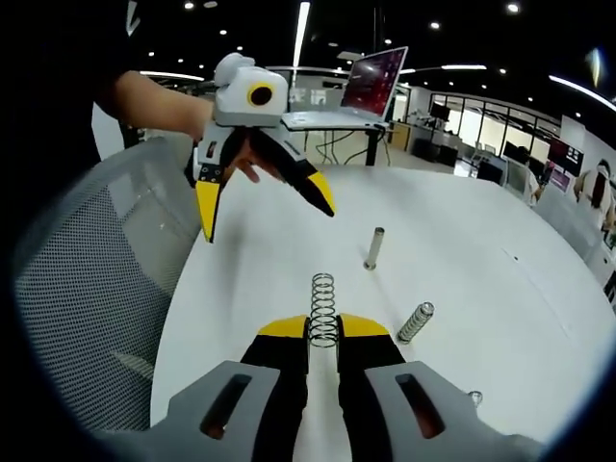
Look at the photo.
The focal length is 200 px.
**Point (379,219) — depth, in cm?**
About 35.3 centimetres

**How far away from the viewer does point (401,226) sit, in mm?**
About 338 millimetres

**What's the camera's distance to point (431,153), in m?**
About 4.187 metres

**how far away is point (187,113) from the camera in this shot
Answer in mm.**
About 199 millimetres

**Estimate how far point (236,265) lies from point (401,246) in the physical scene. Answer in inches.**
About 9.3 inches

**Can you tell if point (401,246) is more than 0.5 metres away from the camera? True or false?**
False

